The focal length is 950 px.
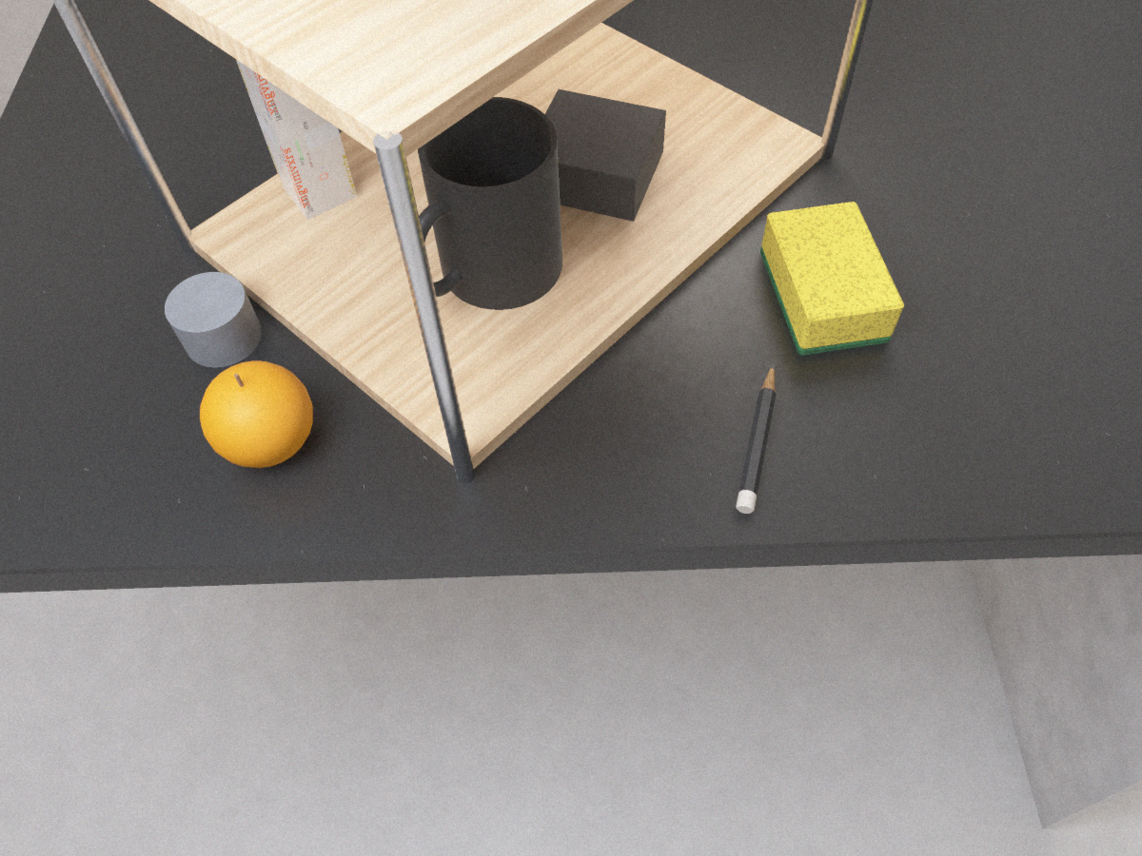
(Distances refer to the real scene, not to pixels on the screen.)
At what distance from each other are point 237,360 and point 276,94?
177 mm

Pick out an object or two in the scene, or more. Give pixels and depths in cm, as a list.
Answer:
- box (605, 152): 67.4 cm
- cylinder (213, 319): 61.8 cm

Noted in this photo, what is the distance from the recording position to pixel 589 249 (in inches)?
26.69

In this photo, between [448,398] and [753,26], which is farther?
[753,26]

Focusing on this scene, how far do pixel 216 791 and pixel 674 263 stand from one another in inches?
43.28

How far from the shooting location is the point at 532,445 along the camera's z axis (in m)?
0.603

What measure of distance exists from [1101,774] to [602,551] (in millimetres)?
919

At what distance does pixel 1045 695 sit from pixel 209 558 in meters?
1.148

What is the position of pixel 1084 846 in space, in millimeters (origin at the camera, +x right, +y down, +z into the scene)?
(697, 568, 1286)

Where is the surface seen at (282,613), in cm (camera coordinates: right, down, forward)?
(-45.7, 29.5, 149.9)

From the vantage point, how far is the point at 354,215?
0.703 meters

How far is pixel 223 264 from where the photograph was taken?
67.9 centimetres

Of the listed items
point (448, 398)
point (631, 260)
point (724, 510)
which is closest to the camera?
point (448, 398)

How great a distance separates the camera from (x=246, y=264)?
67.8cm

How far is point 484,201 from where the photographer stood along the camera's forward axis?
56.6 centimetres

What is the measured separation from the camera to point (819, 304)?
0.611 m

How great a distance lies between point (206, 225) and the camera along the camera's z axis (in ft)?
2.298
